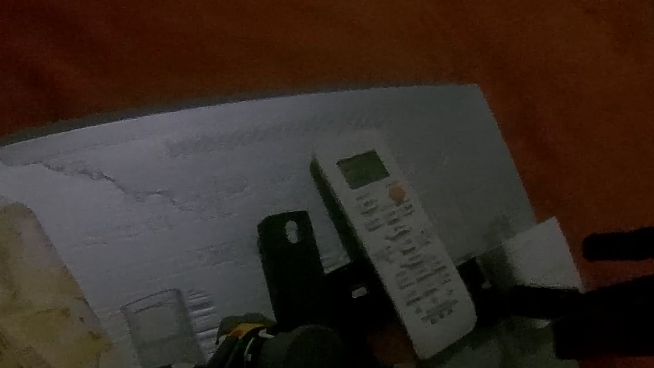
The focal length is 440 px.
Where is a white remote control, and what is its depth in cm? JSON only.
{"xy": [387, 216], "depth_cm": 24.1}
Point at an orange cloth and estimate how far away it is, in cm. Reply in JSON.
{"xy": [0, 9], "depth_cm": 26.7}
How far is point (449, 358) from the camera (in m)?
0.243
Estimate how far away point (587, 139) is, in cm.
38.7
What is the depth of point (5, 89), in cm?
25.4
